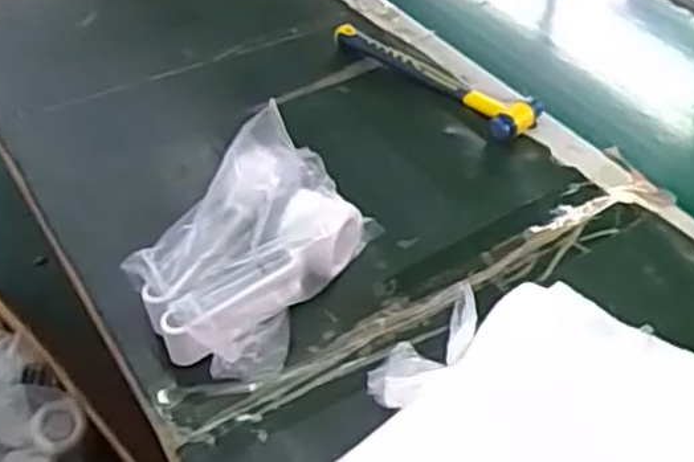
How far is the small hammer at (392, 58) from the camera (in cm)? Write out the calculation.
Edge pixels: (333, 36), (536, 120)
Real span across the view ≈ 21.6 cm
Apparent span = √((536 − 333)² + (120 − 36)²) = 220 px
Focal length ≈ 830 px
Distance = focal length × real span ÷ apparent span = 830 × 21.6 ÷ 220 = 81.5 cm
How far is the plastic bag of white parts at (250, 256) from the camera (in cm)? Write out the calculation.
Edge pixels: (328, 172), (168, 354)
Real span across the view ≈ 17.5 cm
Apparent span = √((328 − 168)² + (354 − 172)²) = 242 px
Distance = focal length × real span ÷ apparent span = 830 × 17.5 ÷ 242 = 60.0 cm
